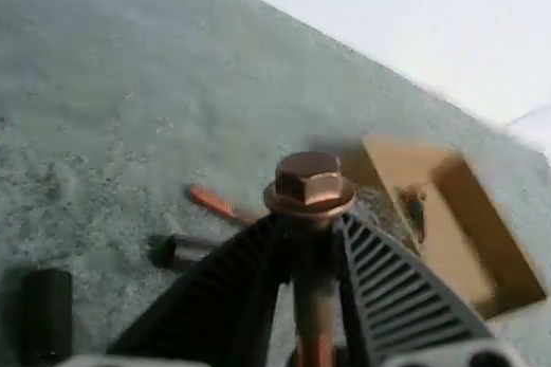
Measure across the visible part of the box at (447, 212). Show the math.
Physical size ≈ 19.7 cm
Edges: (377, 135), (529, 303)
Size in the image = √((529 - 377)² + (303 - 135)²) = 227 px
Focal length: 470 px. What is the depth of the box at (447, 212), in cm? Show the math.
Depth = focal length · physical size / size in the image = 470 · 19.7 / 227 = 40.8 cm
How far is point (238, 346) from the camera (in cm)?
8.6
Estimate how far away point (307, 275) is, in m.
0.114
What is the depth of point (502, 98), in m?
0.688
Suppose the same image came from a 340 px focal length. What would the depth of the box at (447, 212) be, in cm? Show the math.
Depth = focal length · physical size / size in the image = 340 · 19.7 / 227 = 29.5 cm
